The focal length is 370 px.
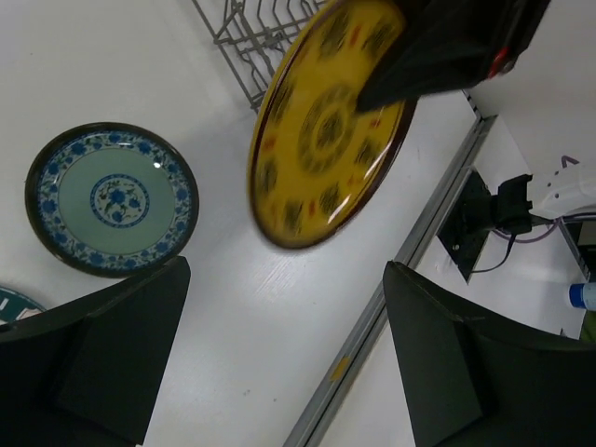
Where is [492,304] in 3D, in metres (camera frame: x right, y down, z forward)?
(0.386, 0.153, 0.722)

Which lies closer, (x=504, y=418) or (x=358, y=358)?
(x=504, y=418)

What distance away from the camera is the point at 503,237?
77.7cm

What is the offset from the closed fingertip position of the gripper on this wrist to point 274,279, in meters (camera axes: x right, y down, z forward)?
(-0.023, 0.049, 0.306)

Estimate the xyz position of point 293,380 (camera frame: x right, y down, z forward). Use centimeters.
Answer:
(-0.5, 19.2, 45.6)

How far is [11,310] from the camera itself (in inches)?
11.77

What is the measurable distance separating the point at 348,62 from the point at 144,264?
0.273 metres

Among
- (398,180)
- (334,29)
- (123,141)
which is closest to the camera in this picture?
(334,29)

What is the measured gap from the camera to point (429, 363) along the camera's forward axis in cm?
9.7

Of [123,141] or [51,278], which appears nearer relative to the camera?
[51,278]

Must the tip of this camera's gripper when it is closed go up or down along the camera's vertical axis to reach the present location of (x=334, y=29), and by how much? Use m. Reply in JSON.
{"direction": "up", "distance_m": 0.102}

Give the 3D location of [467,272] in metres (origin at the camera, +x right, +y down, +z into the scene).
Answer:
(0.319, 0.085, 0.684)

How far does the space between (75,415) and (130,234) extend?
1.003 ft

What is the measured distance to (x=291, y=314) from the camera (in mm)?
464

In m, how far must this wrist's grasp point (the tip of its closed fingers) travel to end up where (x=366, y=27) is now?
0.122

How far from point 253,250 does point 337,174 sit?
0.771 feet

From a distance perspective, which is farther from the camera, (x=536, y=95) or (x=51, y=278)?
(x=536, y=95)

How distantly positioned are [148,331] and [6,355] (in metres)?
0.056

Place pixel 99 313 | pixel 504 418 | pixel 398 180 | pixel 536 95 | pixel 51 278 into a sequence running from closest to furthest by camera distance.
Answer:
pixel 504 418 → pixel 99 313 → pixel 51 278 → pixel 398 180 → pixel 536 95

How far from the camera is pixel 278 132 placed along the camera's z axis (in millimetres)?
174

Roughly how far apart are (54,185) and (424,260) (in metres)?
0.528

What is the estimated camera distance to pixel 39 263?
0.322 meters

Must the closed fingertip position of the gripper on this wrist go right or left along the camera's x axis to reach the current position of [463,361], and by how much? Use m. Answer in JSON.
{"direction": "right", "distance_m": 0.042}

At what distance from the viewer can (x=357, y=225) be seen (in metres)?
0.546

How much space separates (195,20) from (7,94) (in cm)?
21.8

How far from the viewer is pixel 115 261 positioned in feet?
1.124

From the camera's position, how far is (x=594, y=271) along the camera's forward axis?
1051mm
